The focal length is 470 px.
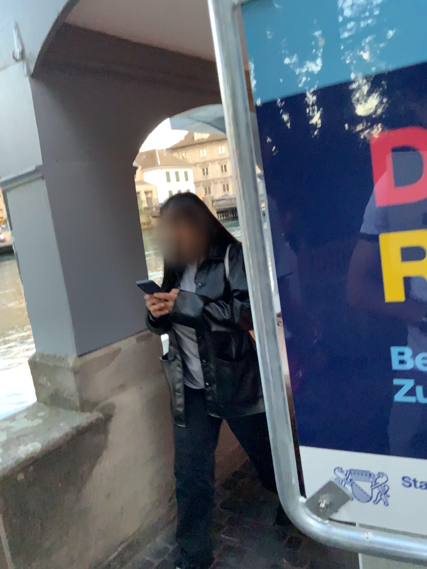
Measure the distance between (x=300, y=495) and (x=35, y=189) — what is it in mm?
1671

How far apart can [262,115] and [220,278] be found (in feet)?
3.97

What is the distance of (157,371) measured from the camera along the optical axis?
223 centimetres

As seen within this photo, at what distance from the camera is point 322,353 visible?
1.73ft

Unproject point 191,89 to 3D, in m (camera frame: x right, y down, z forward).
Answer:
(-0.11, -0.96, 2.39)

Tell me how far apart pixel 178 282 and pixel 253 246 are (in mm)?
1213

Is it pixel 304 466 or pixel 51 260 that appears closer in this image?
pixel 304 466

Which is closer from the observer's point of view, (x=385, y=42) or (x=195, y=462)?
(x=385, y=42)

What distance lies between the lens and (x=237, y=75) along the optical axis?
19.3 inches

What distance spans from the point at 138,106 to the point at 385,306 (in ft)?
6.31

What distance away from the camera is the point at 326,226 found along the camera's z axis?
0.50m

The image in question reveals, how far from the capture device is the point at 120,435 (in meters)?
1.98

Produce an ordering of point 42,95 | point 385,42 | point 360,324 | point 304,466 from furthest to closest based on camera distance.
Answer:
1. point 42,95
2. point 304,466
3. point 360,324
4. point 385,42

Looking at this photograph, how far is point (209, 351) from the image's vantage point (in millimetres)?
1750

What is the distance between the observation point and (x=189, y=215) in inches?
68.7

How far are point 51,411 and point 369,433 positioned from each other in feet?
5.54

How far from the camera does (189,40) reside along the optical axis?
7.14ft

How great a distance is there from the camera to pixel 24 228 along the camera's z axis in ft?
6.65

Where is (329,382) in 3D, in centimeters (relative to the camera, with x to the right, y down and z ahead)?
(13, 12, 53)

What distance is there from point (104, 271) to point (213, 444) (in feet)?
3.21

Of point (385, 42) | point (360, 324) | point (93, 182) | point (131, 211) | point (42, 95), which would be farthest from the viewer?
point (131, 211)

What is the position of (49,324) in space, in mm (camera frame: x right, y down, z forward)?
(-683, 193, 1980)

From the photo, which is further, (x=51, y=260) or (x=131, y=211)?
(x=131, y=211)
